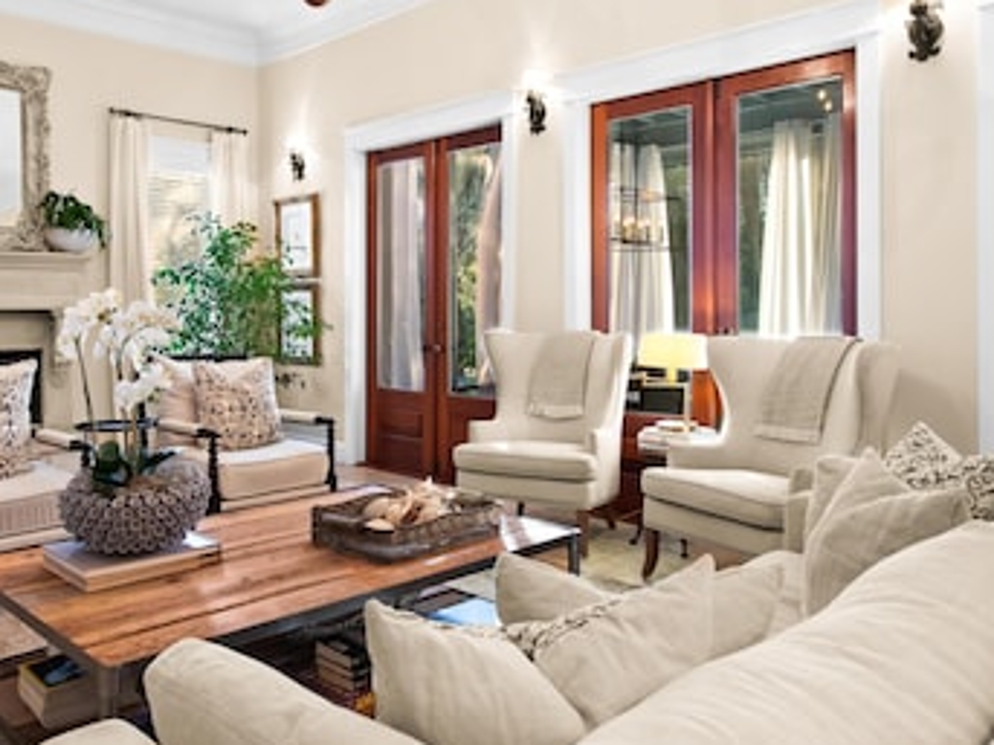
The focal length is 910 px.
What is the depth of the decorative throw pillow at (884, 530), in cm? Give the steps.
Endpoints: (803, 593), (968, 493)
Actual size ≈ 33.5 cm
Size in pixels = √((968 - 803)² + (593 - 493)²) = 193 px
Distance = focal length · actual size / size in pixels = 910 · 33.5 / 193 = 158.0 cm
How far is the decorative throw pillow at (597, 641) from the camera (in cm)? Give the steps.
Endpoints: (505, 635), (714, 564)
Actual size ≈ 25.2 cm
Size in pixels = √((714 - 505)² + (635 - 564)²) = 221 px
Distance = focal length · actual size / size in pixels = 910 · 25.2 / 221 = 103.8 cm
